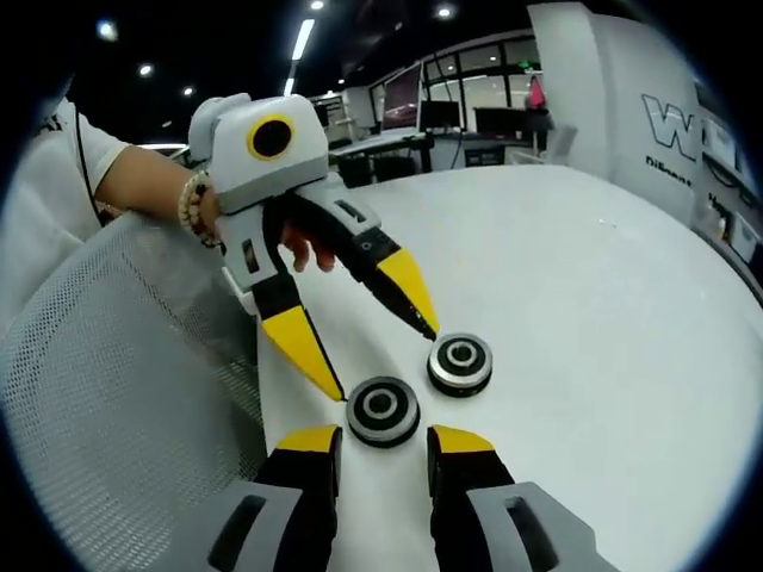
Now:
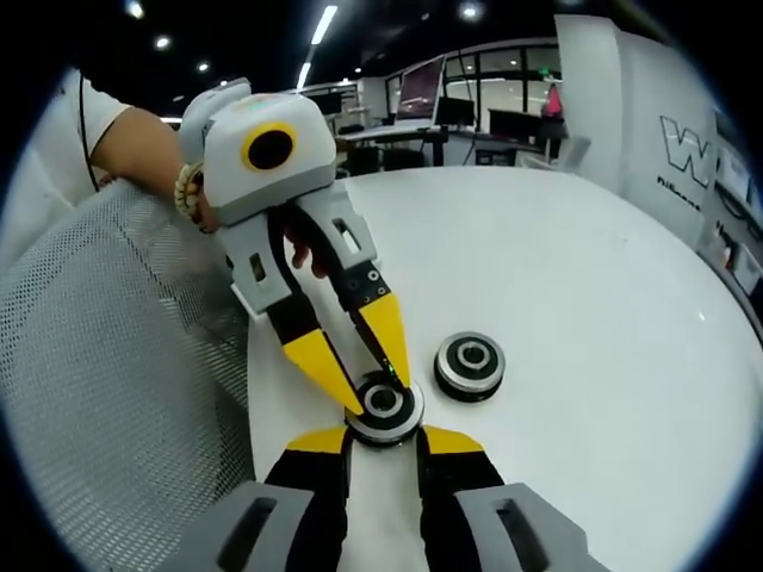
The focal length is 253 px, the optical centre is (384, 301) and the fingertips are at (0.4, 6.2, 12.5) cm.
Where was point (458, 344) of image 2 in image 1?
[447, 346]
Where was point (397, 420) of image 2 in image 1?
[393, 420]
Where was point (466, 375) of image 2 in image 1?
[456, 373]
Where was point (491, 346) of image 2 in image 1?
[478, 343]
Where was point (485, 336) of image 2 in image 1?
[472, 335]
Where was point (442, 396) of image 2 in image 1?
[436, 393]
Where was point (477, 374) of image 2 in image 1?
[466, 371]
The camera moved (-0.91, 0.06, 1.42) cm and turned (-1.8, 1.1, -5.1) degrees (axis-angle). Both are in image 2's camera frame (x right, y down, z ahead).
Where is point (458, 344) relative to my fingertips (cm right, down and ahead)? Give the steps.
In image 1: (447, 346)
Lens distortion: small
Corrected for the turn = (447, 346) rotated by (1.8, -1.1, 5.1) degrees = (438, 343)
Shift in x = 438 - 458 = -20 px
Pixels from centre = 438 - 384 = 54 px
Depth = (focal length * move right - pixels from centre * move ahead) / shift = (253 * (-0.91) - 54 * 1.42) / (-20) = (-230.23 - 76.68) / (-20) = -306.91 / (-20) = 15.3 cm
Right of the camera: about 4.6 cm
Down from the camera: about 2.8 cm
From the fingertips = (right, down, depth) - fingertips = (4.6, 2.8, 15.3) - (0.4, 6.2, 12.5) = (4.2, -3.4, 2.8) cm
Between the fingers? no
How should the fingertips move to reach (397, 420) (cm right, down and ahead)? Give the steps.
In image 1: (393, 420)
Lens distortion: small
Corrected for the turn = (393, 420) rotated by (1.8, -1.1, 5.1) degrees = (378, 411)
Shift in x = 378 - 397 = -19 px
Pixels from centre = 378 - 384 = -6 px
Depth = (focal length * move right - pixels from centre * move ahead) / shift = (253 * (-0.91) - (-6) * 1.42) / (-19) = (-230.23 - (-8.52)) / (-19) = -221.71 / (-19) = 11.7 cm
Right of the camera: about 0.6 cm
Down from the camera: about 6.0 cm
From the fingertips = (right, down, depth) - fingertips = (0.6, 6.0, 11.7) - (0.4, 6.2, 12.5) = (0.2, -0.2, -0.8) cm
Between the fingers? yes
